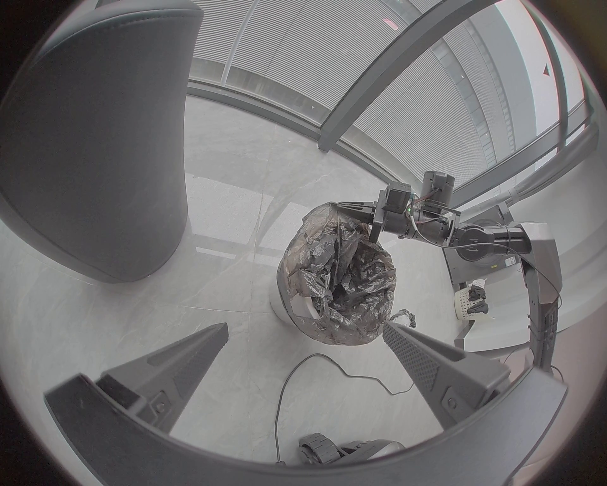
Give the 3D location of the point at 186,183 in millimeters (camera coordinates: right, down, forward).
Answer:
(-359, -189, 418)

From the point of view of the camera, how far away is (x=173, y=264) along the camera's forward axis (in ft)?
1.106

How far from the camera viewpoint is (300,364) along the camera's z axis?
1.304 ft

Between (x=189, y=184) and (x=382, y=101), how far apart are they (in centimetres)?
102.4

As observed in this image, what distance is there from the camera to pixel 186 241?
372 mm

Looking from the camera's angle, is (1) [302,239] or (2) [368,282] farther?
(2) [368,282]

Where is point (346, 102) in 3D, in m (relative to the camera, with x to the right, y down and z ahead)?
(0.223, -0.738, 0.666)

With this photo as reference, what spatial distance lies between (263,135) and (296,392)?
0.988m

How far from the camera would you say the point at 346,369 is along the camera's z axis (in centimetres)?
46.0

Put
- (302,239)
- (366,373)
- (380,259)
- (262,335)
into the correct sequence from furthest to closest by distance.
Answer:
(366,373) > (262,335) > (380,259) > (302,239)

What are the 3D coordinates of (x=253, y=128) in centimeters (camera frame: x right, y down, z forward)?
(-23.6, -54.7, 65.6)

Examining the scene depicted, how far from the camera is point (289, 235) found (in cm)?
54.7

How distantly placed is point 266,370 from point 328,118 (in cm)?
117.4

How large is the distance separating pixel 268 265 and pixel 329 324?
0.302 meters

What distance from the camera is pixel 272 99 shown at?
713 millimetres

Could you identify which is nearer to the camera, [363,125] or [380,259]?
[380,259]

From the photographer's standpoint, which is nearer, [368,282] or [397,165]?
[368,282]

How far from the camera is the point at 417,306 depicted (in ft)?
2.656

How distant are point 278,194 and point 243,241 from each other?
232 mm

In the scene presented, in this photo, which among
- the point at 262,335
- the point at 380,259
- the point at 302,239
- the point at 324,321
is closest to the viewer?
the point at 324,321

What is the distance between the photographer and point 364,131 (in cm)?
87.7

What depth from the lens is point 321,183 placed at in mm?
741

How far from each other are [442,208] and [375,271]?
185 millimetres
